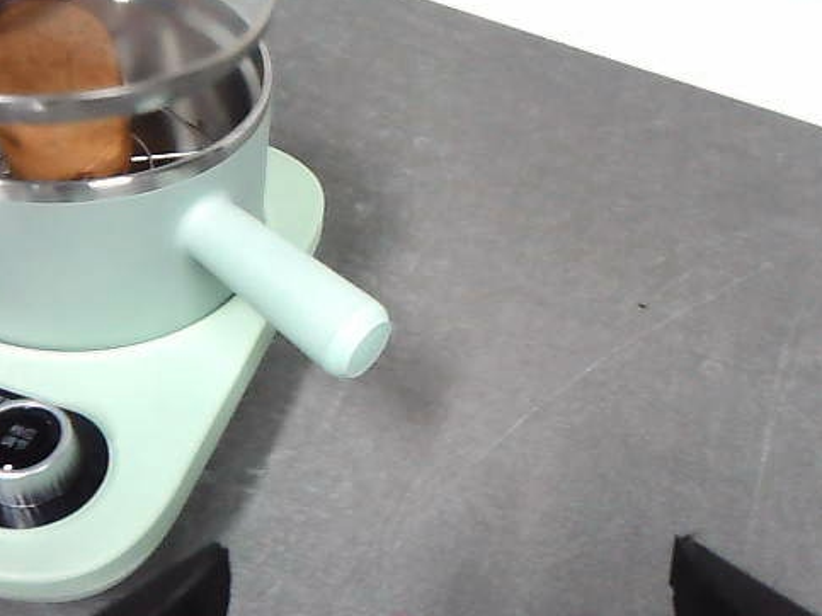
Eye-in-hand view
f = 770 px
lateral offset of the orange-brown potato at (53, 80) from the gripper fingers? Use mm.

Centering the tool tip on the orange-brown potato at (53, 80) calls for a sideways translation of 147 mm to the left.

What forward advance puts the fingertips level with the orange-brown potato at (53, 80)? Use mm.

To be level with the orange-brown potato at (53, 80), the gripper must still advance 203 mm.

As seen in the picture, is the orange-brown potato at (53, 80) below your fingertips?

No.

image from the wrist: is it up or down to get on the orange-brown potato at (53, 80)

To be aimed dead at the orange-brown potato at (53, 80), I should move in my camera view up.

